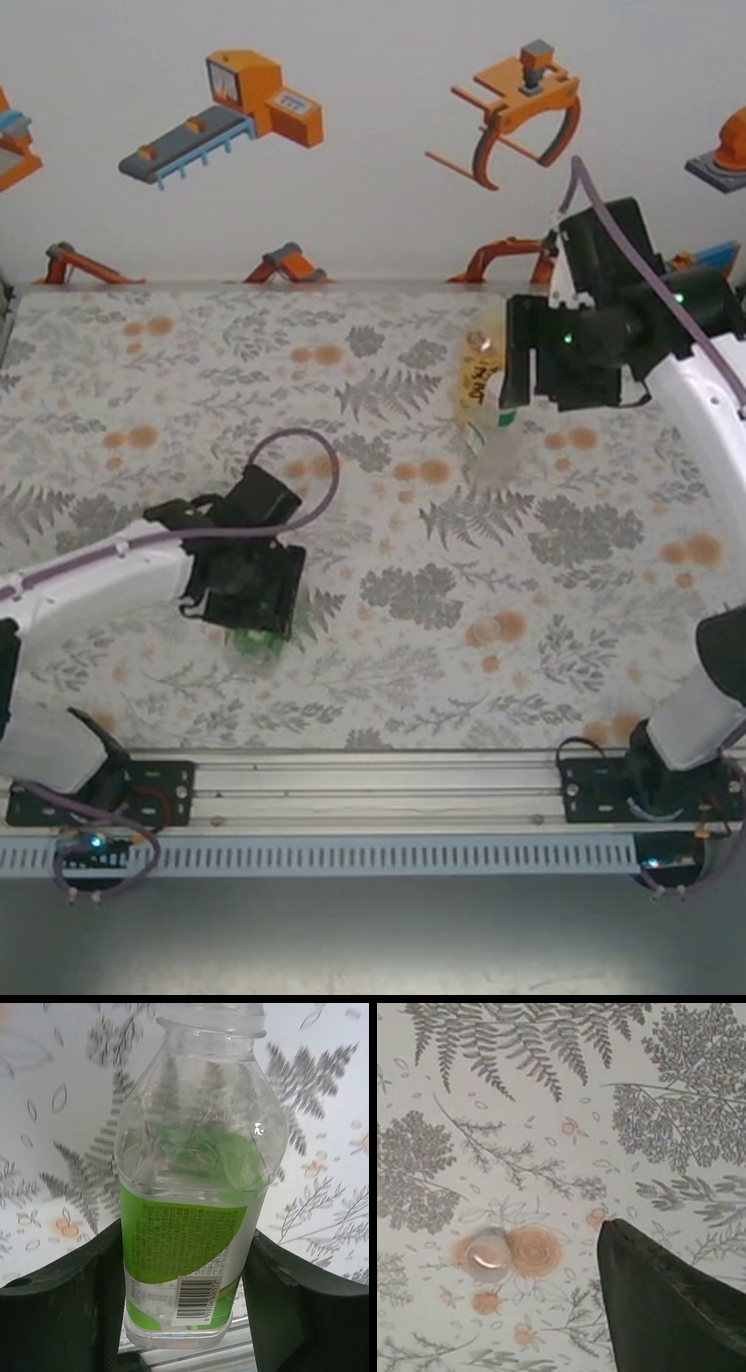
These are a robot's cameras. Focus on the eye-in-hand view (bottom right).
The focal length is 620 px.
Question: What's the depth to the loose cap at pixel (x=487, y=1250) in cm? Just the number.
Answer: 43.5

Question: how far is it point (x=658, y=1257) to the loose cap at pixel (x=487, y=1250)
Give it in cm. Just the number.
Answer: 32.6

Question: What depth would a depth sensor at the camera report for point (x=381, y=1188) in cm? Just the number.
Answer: 43.4

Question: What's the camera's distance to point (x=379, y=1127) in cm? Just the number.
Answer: 41.7

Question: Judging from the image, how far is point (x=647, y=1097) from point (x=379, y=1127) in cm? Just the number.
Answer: 18.0

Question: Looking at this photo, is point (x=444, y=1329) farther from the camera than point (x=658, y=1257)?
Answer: Yes.

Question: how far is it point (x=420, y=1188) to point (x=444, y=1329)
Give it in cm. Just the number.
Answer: 11.5

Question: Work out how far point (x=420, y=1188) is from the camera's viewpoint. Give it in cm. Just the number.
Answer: 43.1

